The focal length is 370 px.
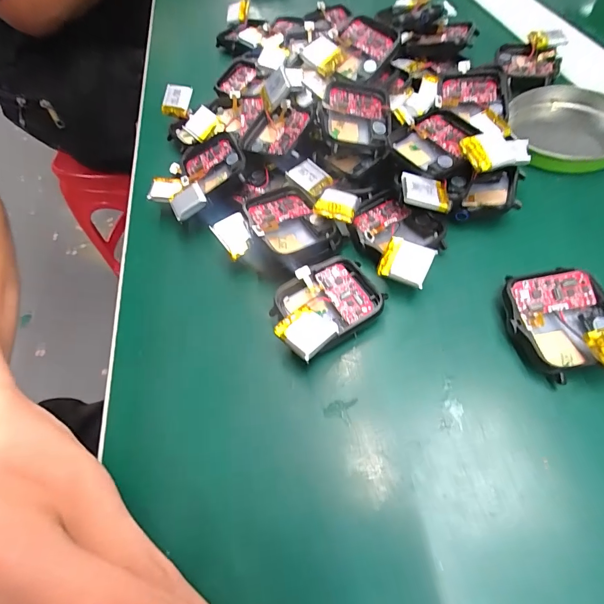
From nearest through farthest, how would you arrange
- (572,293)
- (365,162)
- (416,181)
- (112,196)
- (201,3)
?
(572,293), (416,181), (365,162), (201,3), (112,196)

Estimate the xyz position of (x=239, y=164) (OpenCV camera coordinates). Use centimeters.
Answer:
(-3.5, -7.7, 20.7)

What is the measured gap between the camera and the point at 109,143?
1.853 ft

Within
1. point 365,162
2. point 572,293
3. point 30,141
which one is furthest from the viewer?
point 30,141

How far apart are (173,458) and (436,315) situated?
5.07 inches

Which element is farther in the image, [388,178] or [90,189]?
[90,189]

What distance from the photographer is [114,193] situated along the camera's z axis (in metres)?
0.795

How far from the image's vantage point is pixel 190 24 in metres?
0.552

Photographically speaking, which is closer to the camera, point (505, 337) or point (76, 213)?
point (505, 337)

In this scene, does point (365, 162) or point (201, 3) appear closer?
point (365, 162)

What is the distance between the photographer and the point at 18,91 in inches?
20.21

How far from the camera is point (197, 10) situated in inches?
20.46

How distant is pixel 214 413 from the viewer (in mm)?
158

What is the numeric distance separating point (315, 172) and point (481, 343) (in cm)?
12.1

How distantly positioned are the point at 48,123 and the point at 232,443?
0.629 meters

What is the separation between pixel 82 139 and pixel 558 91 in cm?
61.7

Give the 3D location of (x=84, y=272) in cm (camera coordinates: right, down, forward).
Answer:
(-72.9, -9.8, 123.5)

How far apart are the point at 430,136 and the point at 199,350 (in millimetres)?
158

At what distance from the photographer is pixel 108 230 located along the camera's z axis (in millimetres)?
1305

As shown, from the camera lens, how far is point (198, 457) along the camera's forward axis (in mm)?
148

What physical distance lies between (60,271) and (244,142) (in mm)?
1273

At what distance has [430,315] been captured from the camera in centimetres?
17.0

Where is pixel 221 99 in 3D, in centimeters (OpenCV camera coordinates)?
(-5.3, -13.3, 24.3)
